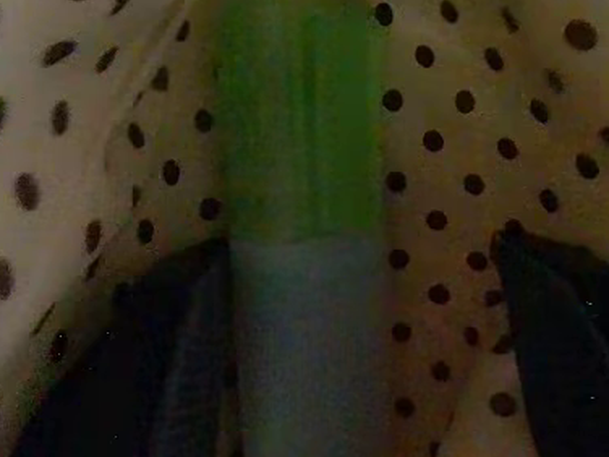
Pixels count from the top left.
Q: what is distance of pixel <522, 94> to the camera
A: 0.095 metres
Q: how far between pixel <166, 17> and pixel <522, 94>
A: 0.054 metres
Q: Report the depth value at pixel <476, 153>.
A: 0.103 metres
Q: How far off is pixel <166, 17> from whoever took this picture?
A: 0.087 metres
Q: How far off is pixel <287, 279> from whoever took this picture?
A: 0.096 metres
Q: how far away is pixel <323, 418> from the camera in this shot
A: 0.099 metres
